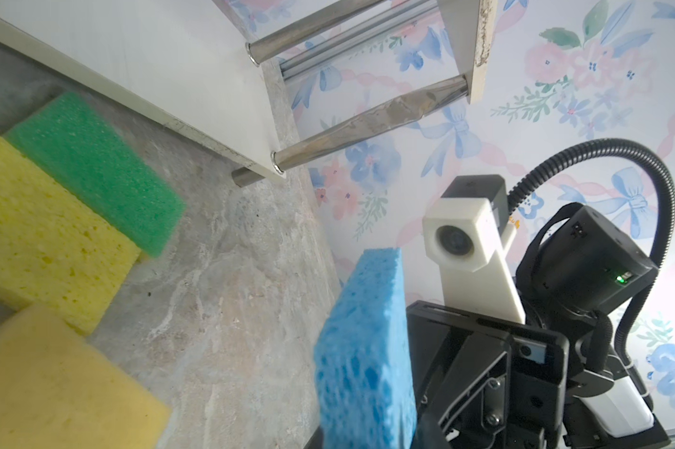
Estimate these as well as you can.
Operator: Would a gripper entering from the right border of the photo reach the green sponge at <67, 139> sooner than one entering from the left border?
Robot: no
Operator: Which statement about distance from the camera is true: the blue sponge at <365, 393> is nearer or the pale yellow sponge at <19, 242> is nearer?
Robot: the blue sponge is nearer
Operator: If this scene were split into depth-ordered layers for compositing, would the layer for the blue sponge at <365, 393> sit below the layer for the pale yellow sponge at <19, 242>?
Robot: no
Operator: If the camera turned toward the pale yellow sponge at <19, 242> and badly overshot, from which edge of the view would the pale yellow sponge at <19, 242> leave, right or left?
Robot: right
Operator: If my eyes are on the pale yellow sponge at <19, 242> and I'm where the camera is, should I glance right or left to spot the blue sponge at <365, 393>?
Robot: right
Operator: If a sheet slid horizontally across the camera's lens and covered the green sponge at <67, 139> before the blue sponge at <365, 393>, which side did it come in from, right or left?
Robot: left
